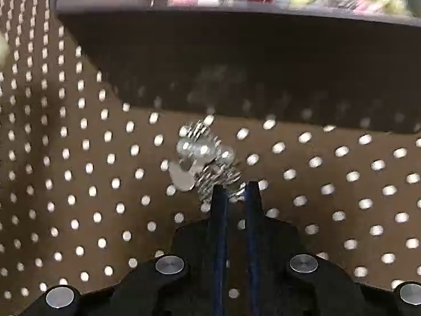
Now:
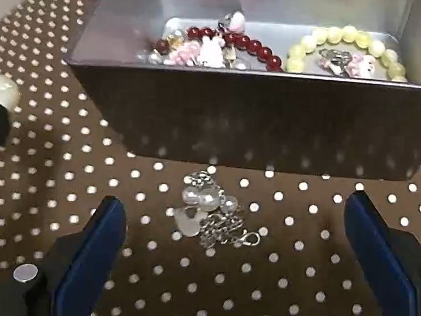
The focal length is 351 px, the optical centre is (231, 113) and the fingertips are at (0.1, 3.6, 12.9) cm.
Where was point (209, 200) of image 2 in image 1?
[205, 151]
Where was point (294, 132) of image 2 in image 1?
[293, 79]
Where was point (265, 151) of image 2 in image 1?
[264, 101]
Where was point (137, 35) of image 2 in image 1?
out of view
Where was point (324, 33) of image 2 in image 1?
out of view
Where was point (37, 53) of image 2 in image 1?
[35, 13]
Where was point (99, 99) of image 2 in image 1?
[90, 49]
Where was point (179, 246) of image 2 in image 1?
[174, 201]
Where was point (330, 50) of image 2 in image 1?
out of view
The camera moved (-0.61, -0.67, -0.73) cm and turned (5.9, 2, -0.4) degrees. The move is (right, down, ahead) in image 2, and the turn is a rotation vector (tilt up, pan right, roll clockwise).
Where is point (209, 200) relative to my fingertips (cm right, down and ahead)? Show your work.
Same point in image 1: (205, 151)
Lens distortion: small
Corrected for the turn = (205, 151) rotated by (-5.9, -2, 0.4) degrees = (192, 188)
Parallax in x = 192 - 209 = -17 px
Pixels from centre = 192 - 231 = -39 px
Depth = (focal length * move right - pixels from centre * move ahead) / parallax = (351 * (-0.61) - (-39) * (-0.73)) / (-17) = (-214.11 - 28.47) / (-17) = -242.58 / (-17) = 14.3 cm
Right of the camera = (x - centre x) * depth / focal length = (209 - 231) * 14.3 / 351 = -0.9 cm
Down from the camera = (y - centre y) * depth / focal length = (200 - 113) * 14.3 / 351 = 3.5 cm
From the fingertips = (right, down, depth) - fingertips = (-0.9, 3.5, 14.3) - (0.1, 3.6, 12.9) = (-1.0, -0.1, 1.4) cm
Between the fingers? maybe
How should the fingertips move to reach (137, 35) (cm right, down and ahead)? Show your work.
Same point in image 1: out of view, so can't triangulate
Depth ≈ 17.0 cm
Right of the camera ≈ -4.7 cm
Down from the camera ≈ -4.0 cm
From the fingertips = (right, down, depth) - fingertips = (-4.7, -4.0, 17.0) - (0.1, 3.6, 12.9) = (-4.8, -7.6, 4.1) cm
Between the fingers? no
